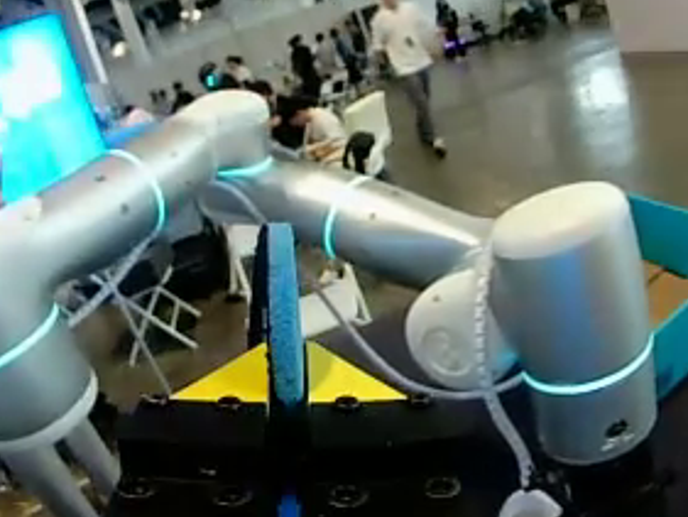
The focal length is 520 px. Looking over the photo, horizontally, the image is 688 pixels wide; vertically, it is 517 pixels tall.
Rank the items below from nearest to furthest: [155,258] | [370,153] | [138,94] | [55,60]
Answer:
[55,60] < [370,153] < [155,258] < [138,94]

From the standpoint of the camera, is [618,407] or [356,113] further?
[356,113]

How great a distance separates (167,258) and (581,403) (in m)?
2.94

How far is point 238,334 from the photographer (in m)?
2.93

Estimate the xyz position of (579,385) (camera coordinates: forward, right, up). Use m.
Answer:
(0.303, 0.151, -0.087)

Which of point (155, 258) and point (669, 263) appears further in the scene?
point (155, 258)

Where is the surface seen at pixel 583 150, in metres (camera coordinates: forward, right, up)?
(3.407, 1.757, 0.704)

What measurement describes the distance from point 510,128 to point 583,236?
449.4 cm

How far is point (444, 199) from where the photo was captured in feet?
11.85

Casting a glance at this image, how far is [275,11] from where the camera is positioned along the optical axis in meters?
7.31

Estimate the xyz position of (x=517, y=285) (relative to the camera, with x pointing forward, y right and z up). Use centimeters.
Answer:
(30.2, 10.5, -1.9)

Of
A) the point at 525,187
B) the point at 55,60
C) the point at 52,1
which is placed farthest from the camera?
the point at 52,1

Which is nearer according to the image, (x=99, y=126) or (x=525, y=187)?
(x=99, y=126)

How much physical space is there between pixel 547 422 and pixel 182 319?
315.6cm

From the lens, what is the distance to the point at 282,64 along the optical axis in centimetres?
720.5

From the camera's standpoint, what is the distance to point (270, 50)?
7088 millimetres

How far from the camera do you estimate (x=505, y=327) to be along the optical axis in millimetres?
324

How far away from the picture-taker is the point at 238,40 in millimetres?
6937

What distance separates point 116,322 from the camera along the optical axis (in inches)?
138.28

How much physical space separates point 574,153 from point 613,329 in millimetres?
3583

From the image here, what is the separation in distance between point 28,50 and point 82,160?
1.529 feet

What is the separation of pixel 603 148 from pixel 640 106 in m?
0.86

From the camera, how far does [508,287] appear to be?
31.0 cm
